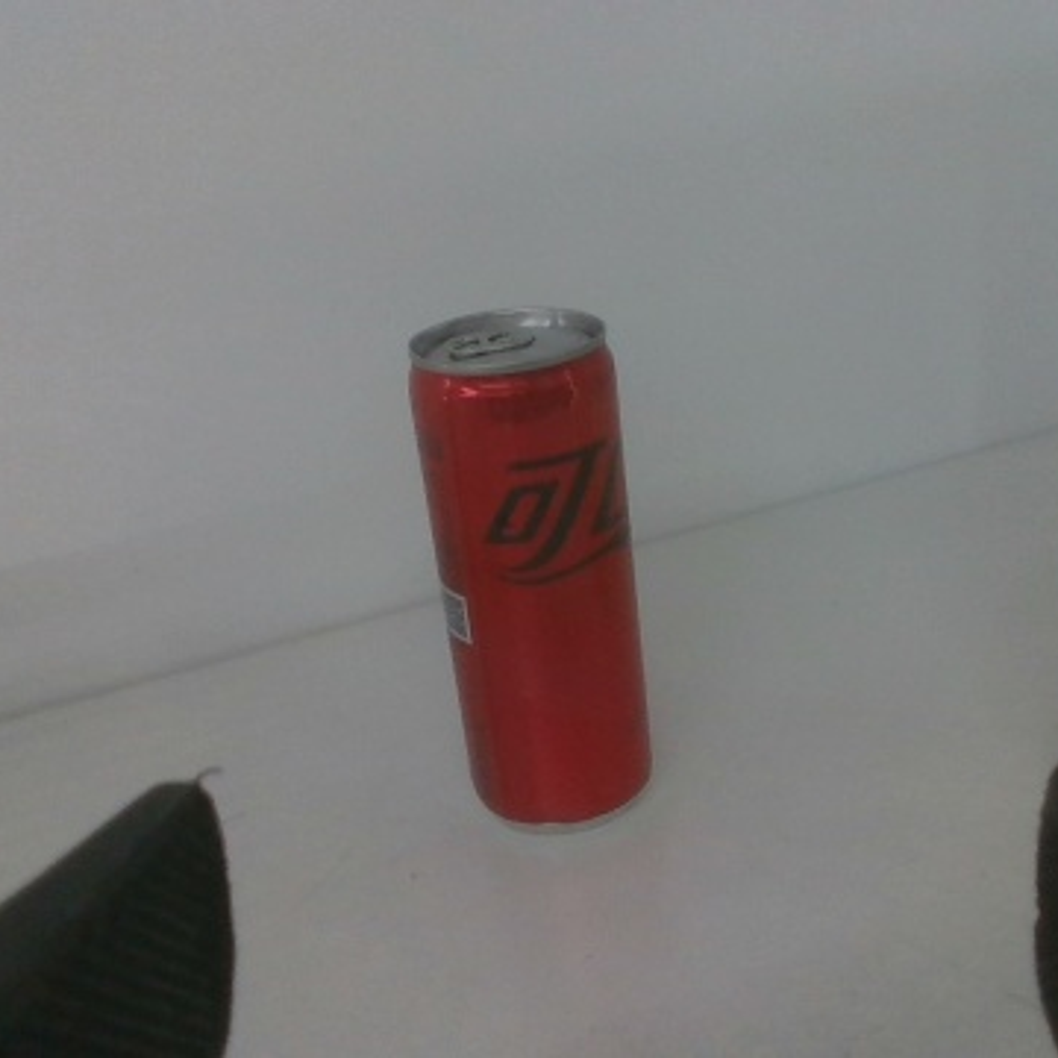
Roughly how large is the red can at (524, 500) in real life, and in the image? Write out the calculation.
True size ≈ 15.5 cm
Edge pixels: (504, 313), (561, 825)
Size in pixels = √((561 − 504)² + (825 − 313)²) = 515 px
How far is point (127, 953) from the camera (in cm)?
9.7
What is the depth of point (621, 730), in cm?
39.7
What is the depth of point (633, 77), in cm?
52.1
